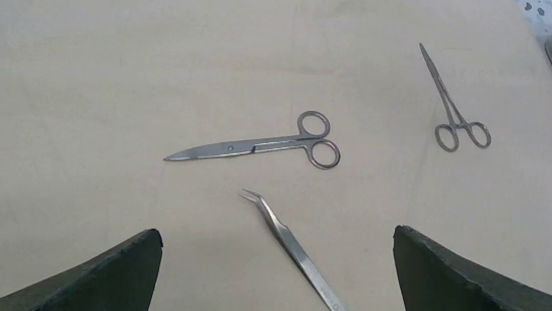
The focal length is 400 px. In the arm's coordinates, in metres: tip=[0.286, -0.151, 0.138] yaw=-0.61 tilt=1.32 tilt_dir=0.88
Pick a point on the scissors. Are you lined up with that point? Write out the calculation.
Scissors: at (447, 101)
Spot straight below the gripper: (228, 290)
Error right in the image ≈ 0.204 m
Error up in the image ≈ 0.192 m
Image right, in the arm's axes = (cos(yaw), sin(yaw)) = (cos(-0.61), sin(-0.61)) = (0.820, -0.573)
Image up, in the arm's axes = (-sin(yaw), cos(yaw)) = (0.573, 0.820)
Move = error right × image right + error up × image up = 0.204 × (0.820, -0.573) + 0.192 × (0.573, 0.820) = (0.277, 0.041) m
Goal = tip + move = (0.286, -0.151) + (0.277, 0.041) = (0.563, -0.110) m
Distance to move = √(0.277² + 0.041²) = 0.280 m
Lined up (within 0.02 m)? 0.280 ≥ 0.02, so no
